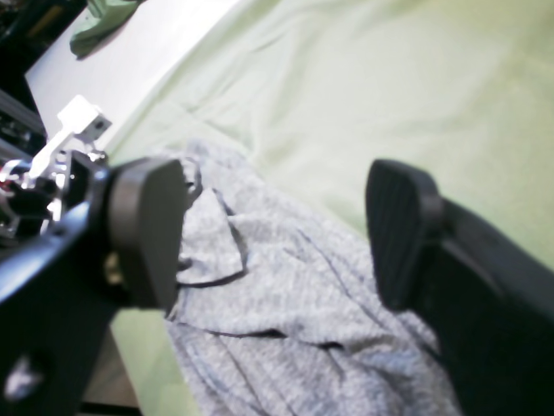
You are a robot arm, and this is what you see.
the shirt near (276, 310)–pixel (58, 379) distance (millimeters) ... 186
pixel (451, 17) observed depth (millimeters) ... 316
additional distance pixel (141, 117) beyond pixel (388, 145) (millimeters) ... 254
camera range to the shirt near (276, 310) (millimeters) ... 244
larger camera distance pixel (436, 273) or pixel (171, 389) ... pixel (171, 389)
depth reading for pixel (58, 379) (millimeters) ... 66
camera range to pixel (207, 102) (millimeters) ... 460
